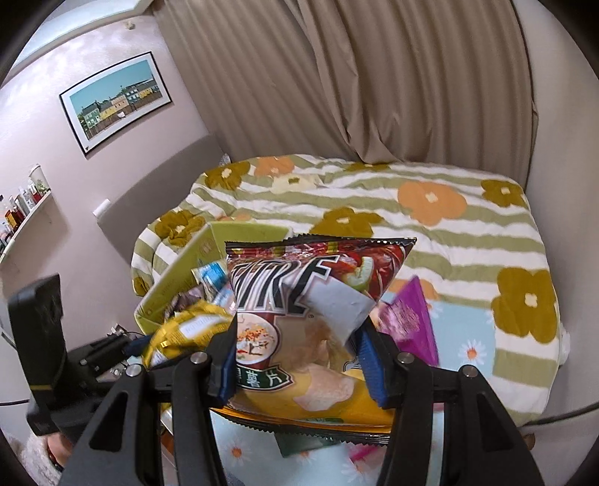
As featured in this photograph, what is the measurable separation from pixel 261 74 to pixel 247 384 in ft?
4.70

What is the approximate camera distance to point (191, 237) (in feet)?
3.41

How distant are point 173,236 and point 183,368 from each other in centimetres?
114.2

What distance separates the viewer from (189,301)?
394 mm

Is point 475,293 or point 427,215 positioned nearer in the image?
point 475,293

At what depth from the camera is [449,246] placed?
0.61 metres

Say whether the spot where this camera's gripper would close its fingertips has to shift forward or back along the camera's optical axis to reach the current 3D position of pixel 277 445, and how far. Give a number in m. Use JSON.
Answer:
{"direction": "forward", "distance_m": 0.129}

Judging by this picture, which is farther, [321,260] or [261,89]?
[261,89]

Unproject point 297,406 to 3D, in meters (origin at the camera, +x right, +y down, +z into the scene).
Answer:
(-0.001, 0.058, 0.075)

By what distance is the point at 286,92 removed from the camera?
1047 millimetres

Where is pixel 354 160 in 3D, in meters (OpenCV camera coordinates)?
(0.319, -0.548, 1.231)

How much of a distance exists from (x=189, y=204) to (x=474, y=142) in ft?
5.22

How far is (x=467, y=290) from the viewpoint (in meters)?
0.49

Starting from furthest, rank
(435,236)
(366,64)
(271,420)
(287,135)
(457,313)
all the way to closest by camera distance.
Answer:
1. (287,135)
2. (366,64)
3. (435,236)
4. (457,313)
5. (271,420)

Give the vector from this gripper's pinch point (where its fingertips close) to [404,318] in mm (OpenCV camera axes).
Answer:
(133, 45, 134)

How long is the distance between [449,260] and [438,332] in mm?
375

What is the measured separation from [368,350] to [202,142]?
5.544 feet

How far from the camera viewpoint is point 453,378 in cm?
6.3

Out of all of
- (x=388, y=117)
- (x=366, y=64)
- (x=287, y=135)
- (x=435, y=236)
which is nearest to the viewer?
(x=435, y=236)

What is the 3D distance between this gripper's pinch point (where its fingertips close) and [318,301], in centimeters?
4.8

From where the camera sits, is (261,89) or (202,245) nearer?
(202,245)

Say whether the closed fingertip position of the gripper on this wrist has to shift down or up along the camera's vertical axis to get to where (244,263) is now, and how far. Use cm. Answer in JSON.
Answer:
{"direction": "up", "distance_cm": 3.3}

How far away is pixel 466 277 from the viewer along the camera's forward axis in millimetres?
520

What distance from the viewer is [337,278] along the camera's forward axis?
8.8cm

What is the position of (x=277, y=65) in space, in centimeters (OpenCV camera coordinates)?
(-12.3, -103.3, 93.0)

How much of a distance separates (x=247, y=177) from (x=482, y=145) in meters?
1.33

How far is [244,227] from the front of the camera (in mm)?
473
